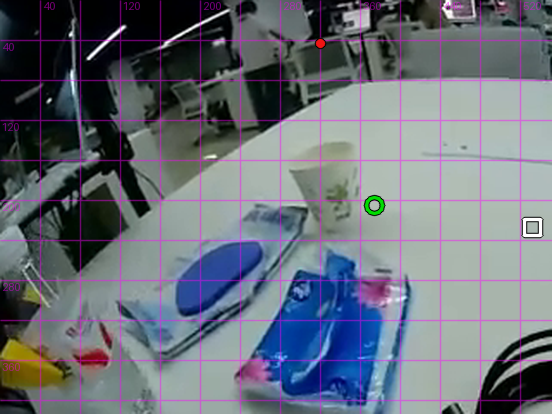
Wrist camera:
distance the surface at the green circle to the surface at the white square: 0.2 metres
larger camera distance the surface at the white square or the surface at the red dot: the surface at the red dot
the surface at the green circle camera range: 0.4 metres
